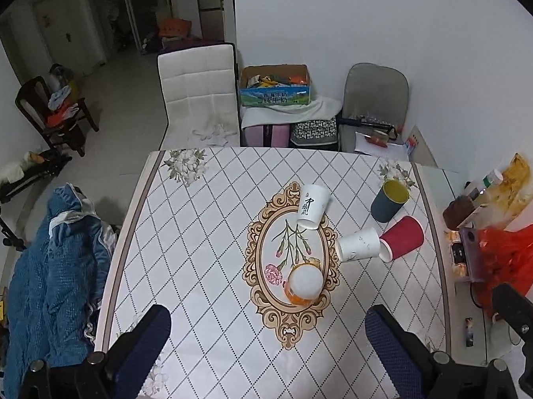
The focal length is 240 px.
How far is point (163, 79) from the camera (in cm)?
96.8
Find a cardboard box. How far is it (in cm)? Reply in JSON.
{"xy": [285, 95], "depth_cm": 99.3}
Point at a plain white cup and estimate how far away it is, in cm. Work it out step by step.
Position in the image: (314, 197)
Edge pixels: (306, 228), (317, 185)
Apparent span = sqrt((317 - 306)^2 + (228 - 185)^2) = 44 px
Physical span ≈ 10.2 cm
Distance from the camera = focal length * physical span / apparent span = 240 * 10.2 / 44 = 55.6 cm
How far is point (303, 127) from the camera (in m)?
1.119
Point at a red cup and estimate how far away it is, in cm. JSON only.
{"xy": [404, 236], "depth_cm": 48.6}
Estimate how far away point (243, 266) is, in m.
0.525
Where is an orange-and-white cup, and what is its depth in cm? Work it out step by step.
Position in the image: (303, 286)
Edge pixels: (289, 276), (320, 293)
Apparent span = sqrt((320 - 289)^2 + (293 - 276)^2) = 35 px
Physical span ≈ 6.5 cm
Distance from the camera = focal length * physical span / apparent span = 240 * 6.5 / 35 = 44.6 cm
